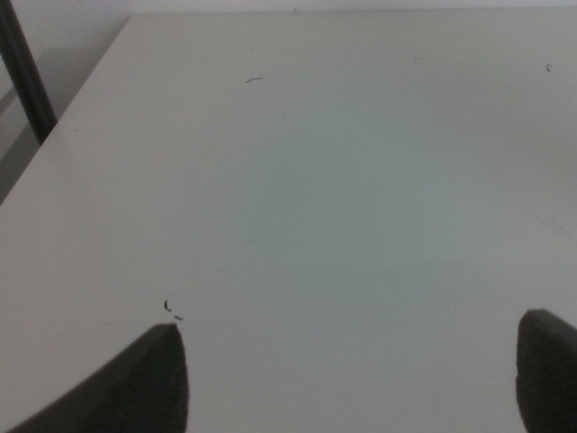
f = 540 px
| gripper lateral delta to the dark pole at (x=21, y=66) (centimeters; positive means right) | -22.8 |
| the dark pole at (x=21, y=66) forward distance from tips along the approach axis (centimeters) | 29.9 |
